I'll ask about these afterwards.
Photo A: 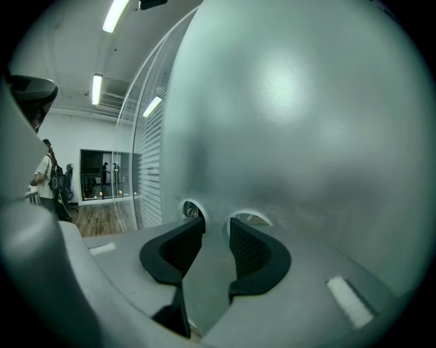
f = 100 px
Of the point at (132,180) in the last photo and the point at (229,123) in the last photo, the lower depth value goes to the point at (229,123) in the last photo.
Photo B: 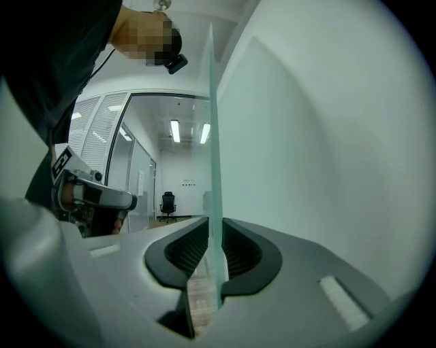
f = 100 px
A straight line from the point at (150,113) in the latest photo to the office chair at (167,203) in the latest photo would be 278.4 centimetres long.
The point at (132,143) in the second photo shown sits 161.5 centimetres from the camera.
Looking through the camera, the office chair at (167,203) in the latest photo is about 312.5 centimetres away.
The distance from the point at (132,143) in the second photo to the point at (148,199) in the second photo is 165.8 centimetres.
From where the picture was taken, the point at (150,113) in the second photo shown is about 231.0 centimetres away.
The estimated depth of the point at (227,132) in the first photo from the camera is 12.7 centimetres.
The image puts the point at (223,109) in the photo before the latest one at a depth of 12.9 centimetres.
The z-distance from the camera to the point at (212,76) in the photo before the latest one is 13.6 centimetres.
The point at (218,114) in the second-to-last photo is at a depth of 13.2 centimetres.
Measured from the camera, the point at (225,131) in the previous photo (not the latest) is 12.8 centimetres away.
